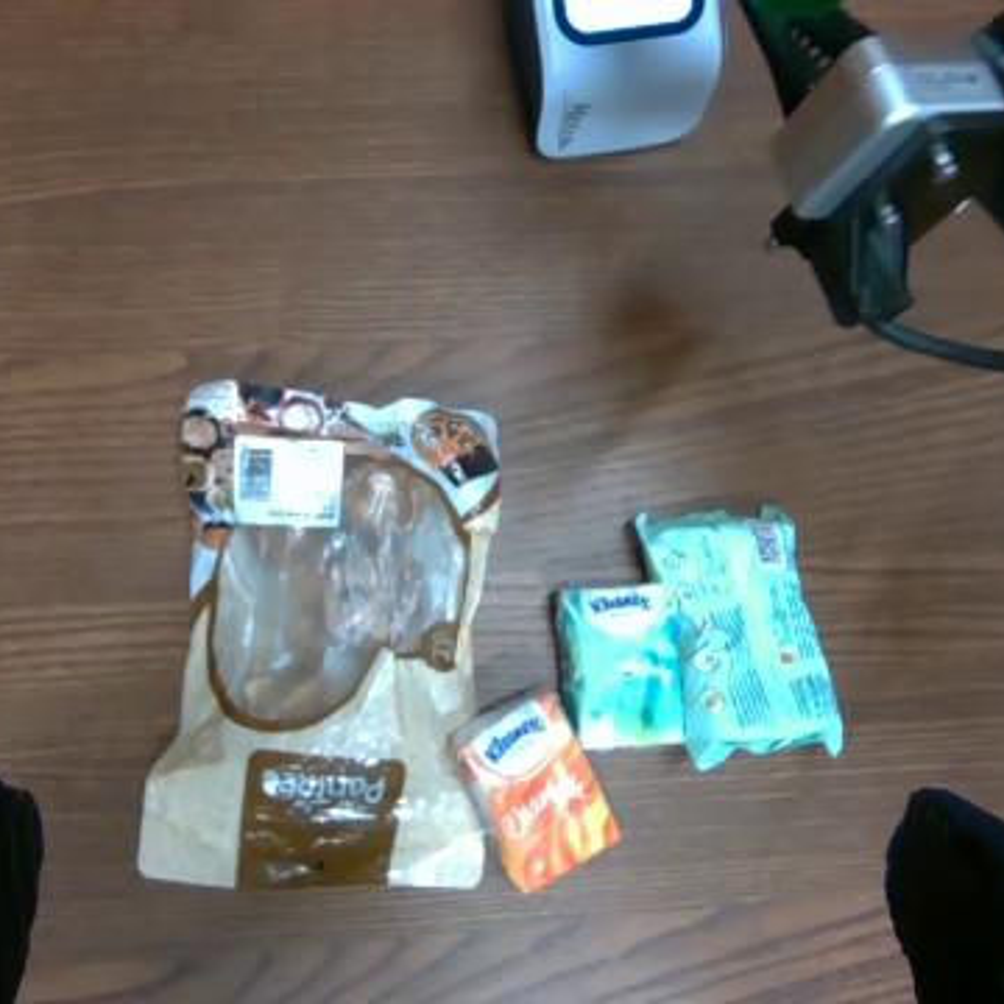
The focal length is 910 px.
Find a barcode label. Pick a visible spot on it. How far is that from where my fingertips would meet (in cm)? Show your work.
Where the fingertips would meet: at (453, 825), depth ≈ 9.5 cm
Barcode label: at (285, 469), depth ≈ 41.0 cm
Forward = object depth - fingertip depth = 41.0 - 9.5 = 31.5 cm
Right of the fingertips ≈ -7.9 cm
Down from the fingertips ≈ -4.9 cm
Total distance = √(forward² + right² + down²) = √(31.5² + (-7.9)² + (-4.9)²) = 32.8 cm
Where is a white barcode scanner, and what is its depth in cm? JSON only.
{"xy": [614, 57], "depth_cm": 41.9}
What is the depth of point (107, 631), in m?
0.43
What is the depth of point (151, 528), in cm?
43.5
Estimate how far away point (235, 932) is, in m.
0.41
